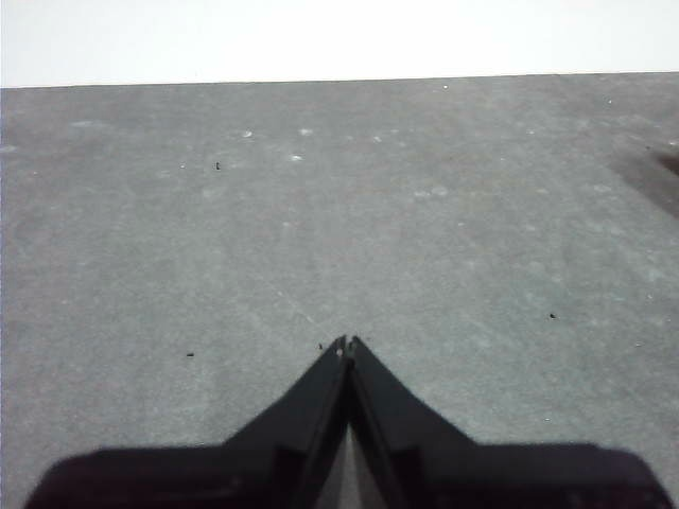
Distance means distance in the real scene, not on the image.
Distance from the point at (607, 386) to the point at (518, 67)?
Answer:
~25.5 inches
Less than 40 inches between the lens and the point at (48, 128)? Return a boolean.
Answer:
true
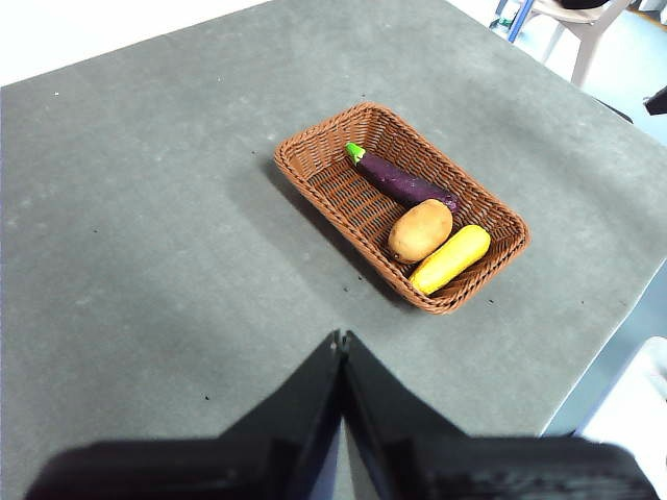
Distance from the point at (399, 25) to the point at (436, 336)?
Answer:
~26.3 inches
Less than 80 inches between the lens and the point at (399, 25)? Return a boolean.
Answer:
true
